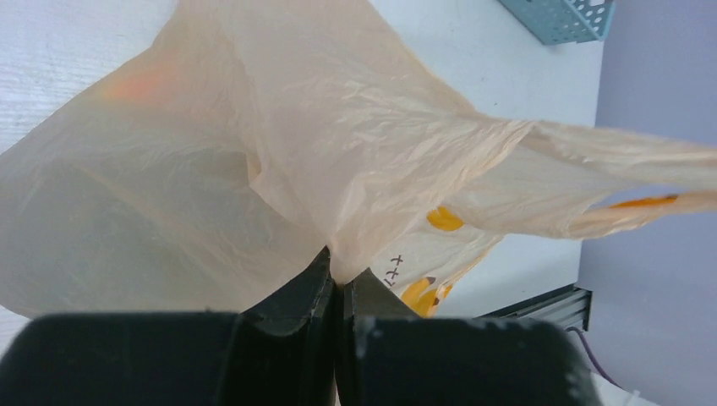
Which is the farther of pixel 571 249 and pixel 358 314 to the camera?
pixel 571 249

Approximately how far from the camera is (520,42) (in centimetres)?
55.6

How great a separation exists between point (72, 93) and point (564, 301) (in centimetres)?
84.6

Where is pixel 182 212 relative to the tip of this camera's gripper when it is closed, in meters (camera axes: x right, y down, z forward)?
(-0.127, -0.013, 0.128)

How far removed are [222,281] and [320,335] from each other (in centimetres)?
23.2

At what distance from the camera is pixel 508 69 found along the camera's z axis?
54.9 cm

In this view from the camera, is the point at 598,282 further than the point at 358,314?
Yes

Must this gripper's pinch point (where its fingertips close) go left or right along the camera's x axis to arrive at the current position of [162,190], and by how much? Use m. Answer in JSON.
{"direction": "left", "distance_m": 0.141}

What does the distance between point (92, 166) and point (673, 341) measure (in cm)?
92.7

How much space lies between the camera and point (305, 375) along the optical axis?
0.061 m

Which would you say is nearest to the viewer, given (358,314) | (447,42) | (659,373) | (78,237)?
(358,314)

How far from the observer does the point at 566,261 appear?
72.9 cm

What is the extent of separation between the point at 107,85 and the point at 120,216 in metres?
0.104

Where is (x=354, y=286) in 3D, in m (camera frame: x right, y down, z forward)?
(0.000, 0.020, 0.095)

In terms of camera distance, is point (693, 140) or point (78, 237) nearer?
point (78, 237)

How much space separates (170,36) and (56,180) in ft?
0.453

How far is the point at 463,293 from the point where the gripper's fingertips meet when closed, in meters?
0.464

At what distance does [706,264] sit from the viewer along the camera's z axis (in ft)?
2.046

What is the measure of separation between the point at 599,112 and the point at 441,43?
0.470 meters

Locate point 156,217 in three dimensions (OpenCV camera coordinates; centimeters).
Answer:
(-15.1, 0.8, 27.5)

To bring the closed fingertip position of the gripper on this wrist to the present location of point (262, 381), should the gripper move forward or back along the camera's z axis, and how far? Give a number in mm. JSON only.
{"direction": "back", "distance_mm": 103}

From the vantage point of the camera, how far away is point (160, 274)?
0.283 meters

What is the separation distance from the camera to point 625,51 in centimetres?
69.4

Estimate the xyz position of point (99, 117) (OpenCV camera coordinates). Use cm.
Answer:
(-19.2, -6.8, 27.1)

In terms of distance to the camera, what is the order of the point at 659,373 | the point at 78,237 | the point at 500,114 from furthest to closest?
the point at 659,373, the point at 500,114, the point at 78,237

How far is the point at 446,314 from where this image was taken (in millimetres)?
551

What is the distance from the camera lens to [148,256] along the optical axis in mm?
278
